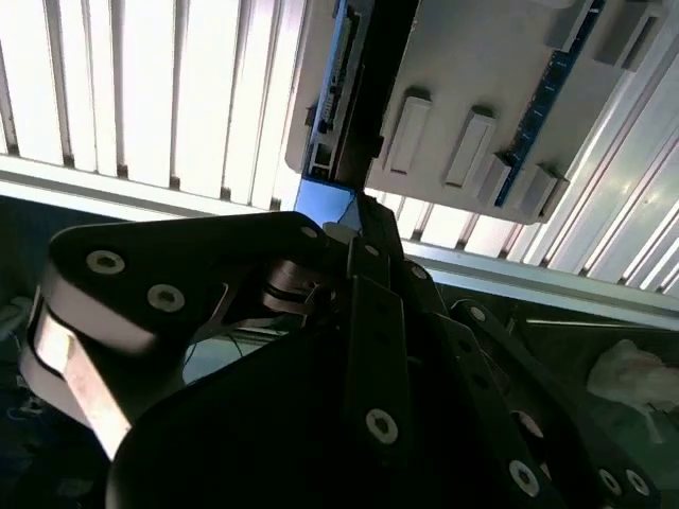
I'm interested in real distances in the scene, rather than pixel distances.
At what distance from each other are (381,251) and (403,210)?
22.3cm

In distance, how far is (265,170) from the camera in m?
0.322

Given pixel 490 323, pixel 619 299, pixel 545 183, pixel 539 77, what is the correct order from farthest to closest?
pixel 619 299, pixel 545 183, pixel 539 77, pixel 490 323

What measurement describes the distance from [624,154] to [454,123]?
13.6 centimetres

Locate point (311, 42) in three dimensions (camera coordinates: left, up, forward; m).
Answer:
(0.017, 0.133, 0.266)

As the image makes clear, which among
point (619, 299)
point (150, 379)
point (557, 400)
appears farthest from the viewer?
point (619, 299)

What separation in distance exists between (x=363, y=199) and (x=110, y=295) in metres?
0.103

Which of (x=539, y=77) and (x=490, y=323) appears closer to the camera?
(x=490, y=323)

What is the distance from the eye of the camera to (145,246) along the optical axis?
81 mm

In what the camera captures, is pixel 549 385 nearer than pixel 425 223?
Yes

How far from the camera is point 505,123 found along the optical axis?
0.960 ft

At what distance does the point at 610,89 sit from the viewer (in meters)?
0.281

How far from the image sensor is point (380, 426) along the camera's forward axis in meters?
0.065

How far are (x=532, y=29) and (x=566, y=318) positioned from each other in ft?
4.080

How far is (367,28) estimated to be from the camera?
0.132 m

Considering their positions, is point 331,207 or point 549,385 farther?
point 331,207

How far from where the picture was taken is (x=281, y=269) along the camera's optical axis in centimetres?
10.5

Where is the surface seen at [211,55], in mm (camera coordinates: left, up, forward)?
(84, 131, 277)

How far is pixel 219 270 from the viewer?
0.299ft

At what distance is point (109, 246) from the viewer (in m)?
0.077

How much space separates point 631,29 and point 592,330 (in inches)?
52.88

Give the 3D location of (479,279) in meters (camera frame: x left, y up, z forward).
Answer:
(-0.126, -0.024, 0.374)

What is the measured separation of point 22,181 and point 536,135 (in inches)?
15.03
